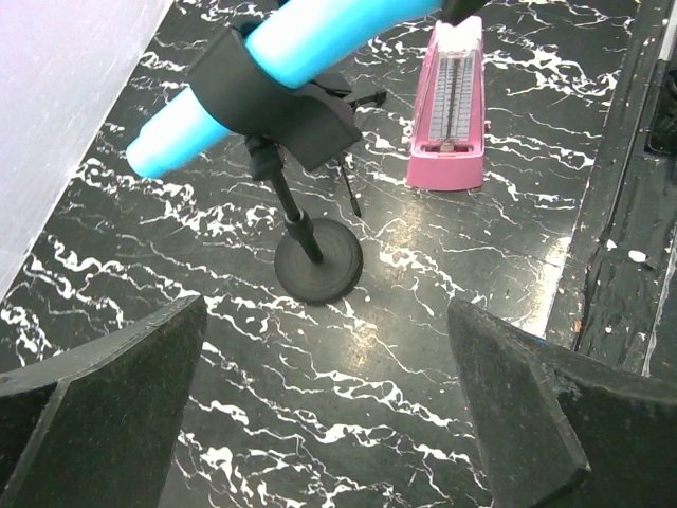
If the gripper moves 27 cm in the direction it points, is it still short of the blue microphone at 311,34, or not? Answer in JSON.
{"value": false}
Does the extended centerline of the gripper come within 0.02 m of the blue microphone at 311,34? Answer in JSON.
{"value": false}
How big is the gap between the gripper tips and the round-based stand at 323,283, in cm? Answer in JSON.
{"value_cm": 35.1}
